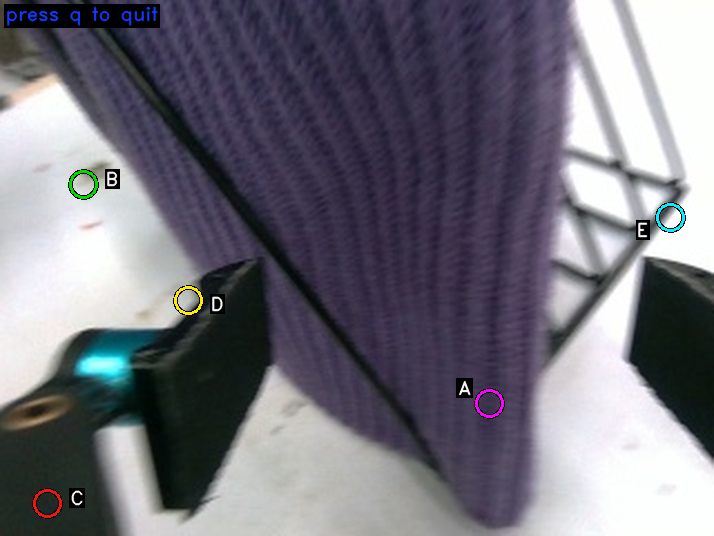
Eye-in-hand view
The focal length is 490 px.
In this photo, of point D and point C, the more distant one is point D.
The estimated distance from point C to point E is 0.22 meters.
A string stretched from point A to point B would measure 0.31 meters.
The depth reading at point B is 0.33 meters.
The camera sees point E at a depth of 0.19 meters.
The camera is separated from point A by 0.11 meters.
